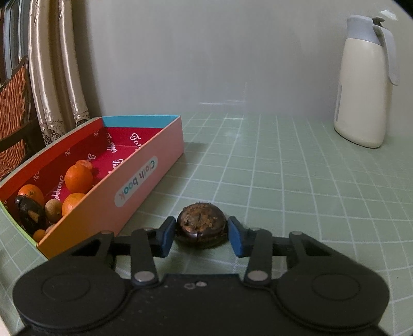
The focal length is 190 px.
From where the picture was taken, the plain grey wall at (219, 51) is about 39 centimeters away.
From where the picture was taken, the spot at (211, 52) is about 40 centimeters away.
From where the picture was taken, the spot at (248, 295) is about 5 centimeters away.
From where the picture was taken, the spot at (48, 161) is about 21 centimeters away.
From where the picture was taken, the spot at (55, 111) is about 49 centimeters away.
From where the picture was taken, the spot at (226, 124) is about 37 centimeters away.
